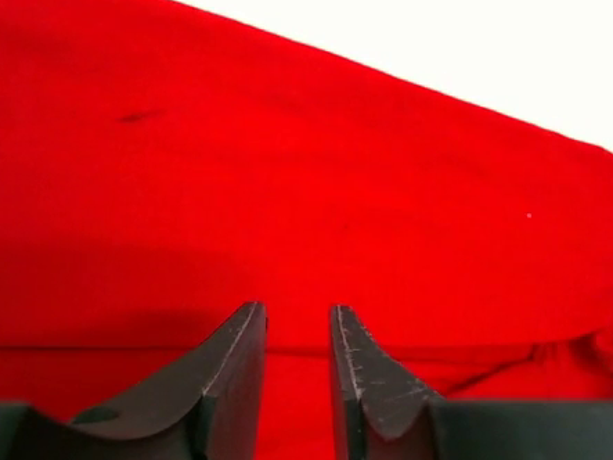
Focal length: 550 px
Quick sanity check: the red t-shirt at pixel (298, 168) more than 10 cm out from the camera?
Yes.
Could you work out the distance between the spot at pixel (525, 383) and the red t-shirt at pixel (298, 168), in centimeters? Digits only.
18.0
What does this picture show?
A dark two-fingered gripper is in front of a large piece of bright red fabric, with a white area behind it.
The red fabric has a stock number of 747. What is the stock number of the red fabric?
It is 747.
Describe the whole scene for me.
Bright red fabric fills most of the view, with a fold running across its lower part. A plain white area shows at the upper right. Two dark gripper fingers reach in from the bottom edge with a gap between them.
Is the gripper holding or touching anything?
Nothing can be seen held between the fingers, though it isn't clear whether they are touching the fabric.
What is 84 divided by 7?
84 divided by 7 is 12.
